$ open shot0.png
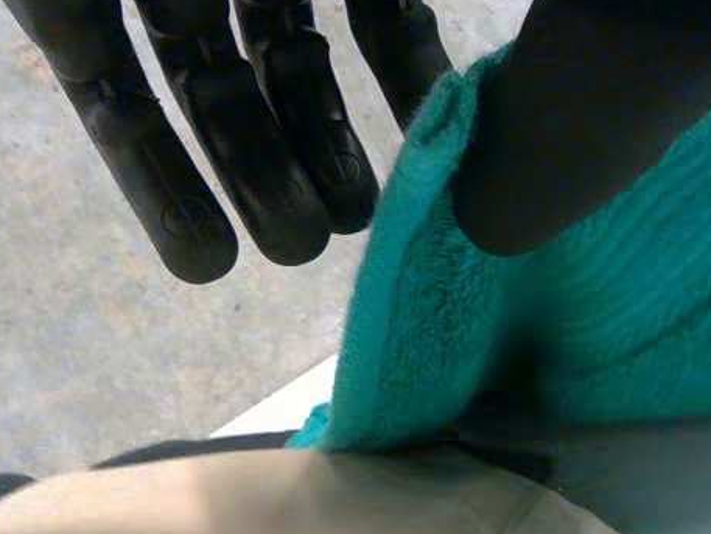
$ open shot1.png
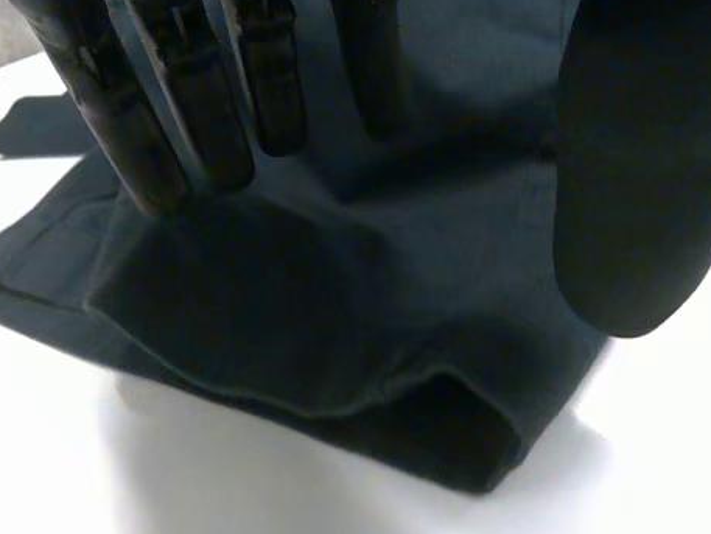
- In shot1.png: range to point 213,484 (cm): 27.2
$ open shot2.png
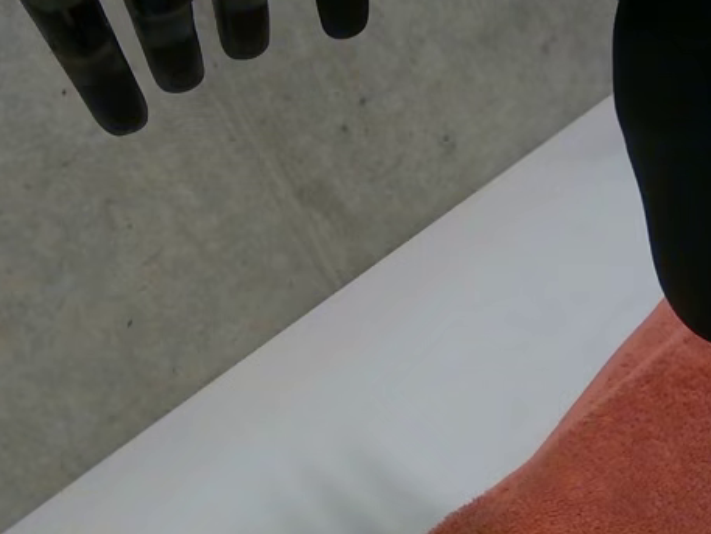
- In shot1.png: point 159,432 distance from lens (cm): 29.5
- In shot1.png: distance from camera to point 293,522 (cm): 25.6
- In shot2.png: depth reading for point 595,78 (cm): 84.4
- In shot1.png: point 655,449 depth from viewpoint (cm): 26.1
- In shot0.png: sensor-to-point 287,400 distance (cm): 61.0
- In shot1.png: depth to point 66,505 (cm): 27.3
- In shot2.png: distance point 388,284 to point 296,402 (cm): 18.7
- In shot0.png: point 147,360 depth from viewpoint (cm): 62.2
